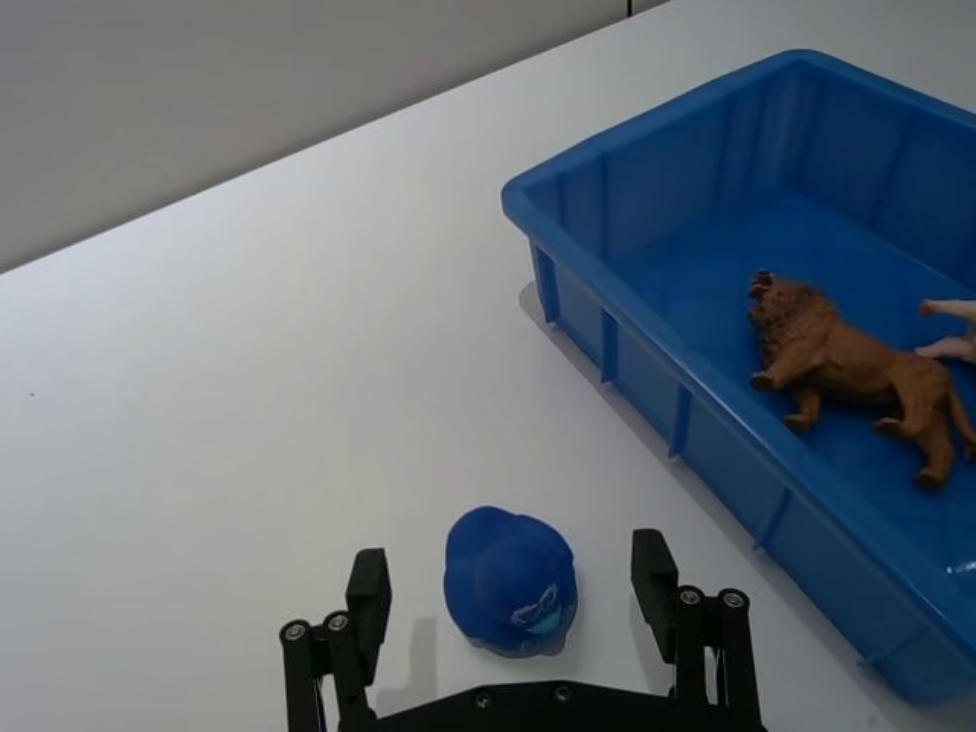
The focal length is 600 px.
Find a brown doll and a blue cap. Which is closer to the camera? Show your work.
Brown doll: at (818, 357), depth: about 22.9 cm
Blue cap: at (510, 580), depth: about 18.2 cm
Depths: 18.2 < 22.9
Closer: blue cap
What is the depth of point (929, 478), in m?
0.21
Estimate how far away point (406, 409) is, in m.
0.28
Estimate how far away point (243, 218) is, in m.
0.41
